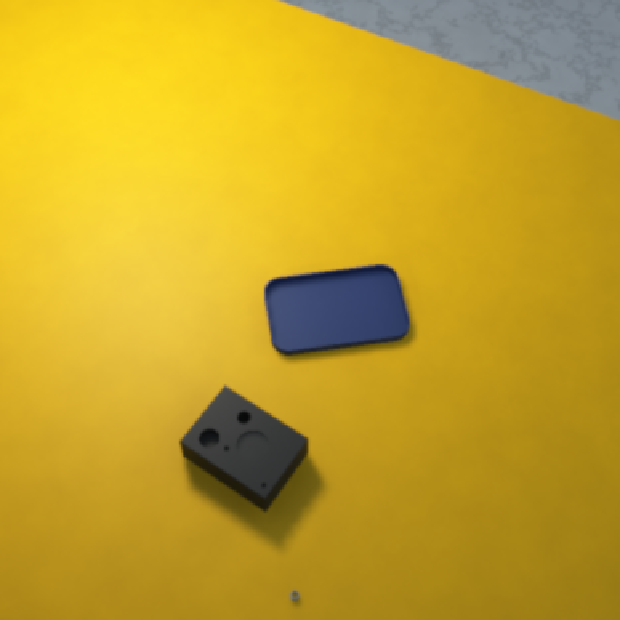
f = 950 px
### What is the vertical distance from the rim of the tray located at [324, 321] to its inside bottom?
around 1.1 centimetres

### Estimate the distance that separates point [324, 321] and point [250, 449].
around 22.4 centimetres

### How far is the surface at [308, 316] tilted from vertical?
around 90 degrees

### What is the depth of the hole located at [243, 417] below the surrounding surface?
around 2.7 centimetres

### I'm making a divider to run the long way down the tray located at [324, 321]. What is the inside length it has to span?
around 18.3 centimetres

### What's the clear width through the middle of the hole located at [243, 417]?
around 1.6 centimetres

